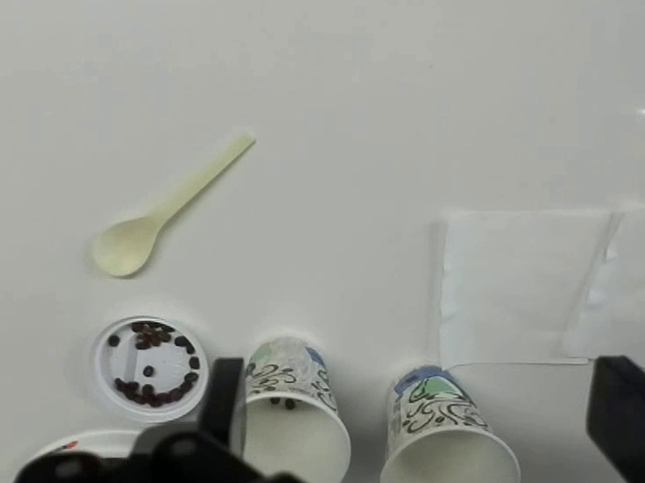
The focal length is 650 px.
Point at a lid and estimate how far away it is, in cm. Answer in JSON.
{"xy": [148, 354], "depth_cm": 50.4}
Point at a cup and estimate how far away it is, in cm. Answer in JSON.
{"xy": [449, 472], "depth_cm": 43.6}
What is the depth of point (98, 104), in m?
0.44
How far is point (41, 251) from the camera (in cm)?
47.7
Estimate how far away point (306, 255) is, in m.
0.47
